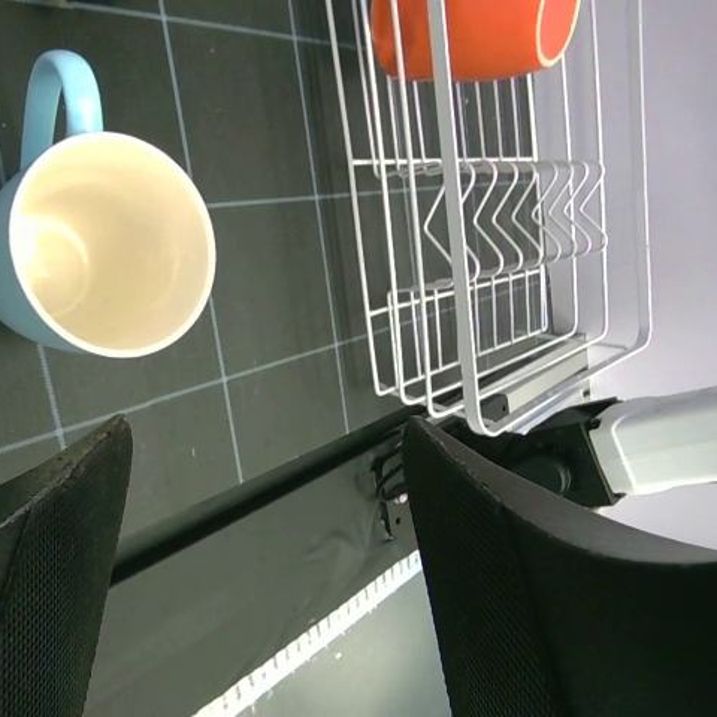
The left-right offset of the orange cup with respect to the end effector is 12.9 cm to the right.
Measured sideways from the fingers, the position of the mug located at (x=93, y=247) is 9.1 cm to the left.
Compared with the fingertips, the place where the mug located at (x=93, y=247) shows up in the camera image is higher.
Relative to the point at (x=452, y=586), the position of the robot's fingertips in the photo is higher.
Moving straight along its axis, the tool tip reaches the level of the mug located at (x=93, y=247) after 15.7 cm.
